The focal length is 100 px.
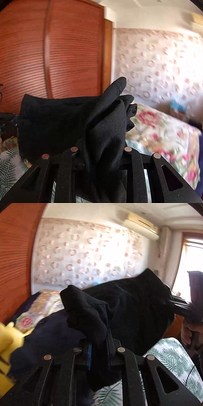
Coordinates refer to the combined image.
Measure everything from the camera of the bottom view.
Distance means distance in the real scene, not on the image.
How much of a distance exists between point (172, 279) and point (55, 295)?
2.095 meters

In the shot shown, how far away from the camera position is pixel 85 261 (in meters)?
1.714

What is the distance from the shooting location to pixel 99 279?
1.934m

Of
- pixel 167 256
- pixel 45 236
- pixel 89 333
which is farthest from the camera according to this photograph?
pixel 167 256

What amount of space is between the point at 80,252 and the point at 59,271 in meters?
0.552

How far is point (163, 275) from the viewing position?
1.741 meters

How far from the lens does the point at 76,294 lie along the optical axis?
0.094 metres

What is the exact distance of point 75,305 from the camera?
93 mm

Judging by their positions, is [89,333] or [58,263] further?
[58,263]

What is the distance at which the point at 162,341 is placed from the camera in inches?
15.31

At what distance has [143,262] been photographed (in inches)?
74.69

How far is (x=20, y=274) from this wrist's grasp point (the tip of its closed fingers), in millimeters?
998

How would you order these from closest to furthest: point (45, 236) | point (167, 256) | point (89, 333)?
point (89, 333) < point (45, 236) < point (167, 256)

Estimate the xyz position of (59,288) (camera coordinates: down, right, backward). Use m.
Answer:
(-0.335, -0.859, -1.840)

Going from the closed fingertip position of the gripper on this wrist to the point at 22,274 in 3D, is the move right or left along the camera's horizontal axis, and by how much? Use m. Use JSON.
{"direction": "left", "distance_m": 0.785}

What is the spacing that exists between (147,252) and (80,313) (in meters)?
2.348

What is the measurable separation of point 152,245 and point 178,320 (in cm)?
176.1

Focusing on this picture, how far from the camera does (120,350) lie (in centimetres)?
7.7

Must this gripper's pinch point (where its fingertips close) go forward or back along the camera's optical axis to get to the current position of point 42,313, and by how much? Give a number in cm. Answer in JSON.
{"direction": "forward", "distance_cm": 58.4}

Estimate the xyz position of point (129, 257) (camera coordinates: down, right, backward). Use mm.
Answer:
(-992, 597, -1801)

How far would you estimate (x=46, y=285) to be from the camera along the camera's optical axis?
1755mm

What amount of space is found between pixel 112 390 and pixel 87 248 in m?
1.939

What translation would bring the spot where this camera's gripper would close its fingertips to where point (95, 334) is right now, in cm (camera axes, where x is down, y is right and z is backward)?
(-1.0, -0.3, 3.7)

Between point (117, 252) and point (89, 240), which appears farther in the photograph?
point (117, 252)

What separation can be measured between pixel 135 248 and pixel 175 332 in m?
1.751

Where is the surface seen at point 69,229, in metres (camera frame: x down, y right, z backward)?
(-1.437, -0.593, -1.340)

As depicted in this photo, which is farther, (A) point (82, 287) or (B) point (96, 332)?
(A) point (82, 287)
